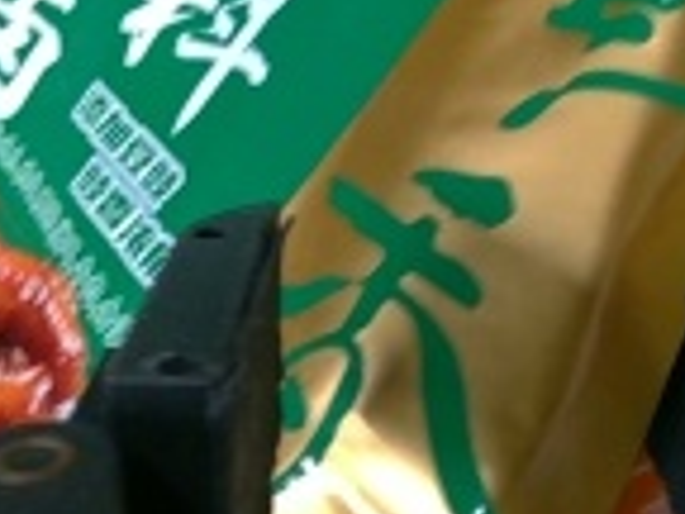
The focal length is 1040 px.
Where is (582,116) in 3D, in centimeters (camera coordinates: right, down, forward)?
(2.7, -1.6, 11.7)

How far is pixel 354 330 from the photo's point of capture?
130 mm

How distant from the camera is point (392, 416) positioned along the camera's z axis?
127mm

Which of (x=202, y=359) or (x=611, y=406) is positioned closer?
(x=202, y=359)

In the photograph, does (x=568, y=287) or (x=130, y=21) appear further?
(x=130, y=21)

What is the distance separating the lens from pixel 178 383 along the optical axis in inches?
2.86

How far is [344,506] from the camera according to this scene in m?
0.129

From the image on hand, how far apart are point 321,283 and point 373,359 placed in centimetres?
1.2

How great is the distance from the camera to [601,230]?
0.115 m

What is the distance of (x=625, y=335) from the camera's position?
0.332 ft

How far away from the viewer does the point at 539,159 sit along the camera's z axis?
0.390ft

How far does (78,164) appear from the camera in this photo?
15.7 centimetres

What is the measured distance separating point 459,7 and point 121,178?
56 millimetres

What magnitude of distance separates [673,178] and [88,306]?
0.084 meters

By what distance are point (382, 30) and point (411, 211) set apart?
25 mm

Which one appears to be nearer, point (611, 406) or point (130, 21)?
point (611, 406)

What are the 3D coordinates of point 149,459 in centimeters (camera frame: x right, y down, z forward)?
(-1.4, 1.4, 7.4)

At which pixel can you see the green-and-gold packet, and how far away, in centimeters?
(425,45), 13.0 centimeters

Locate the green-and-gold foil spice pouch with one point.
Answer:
(354, 116)
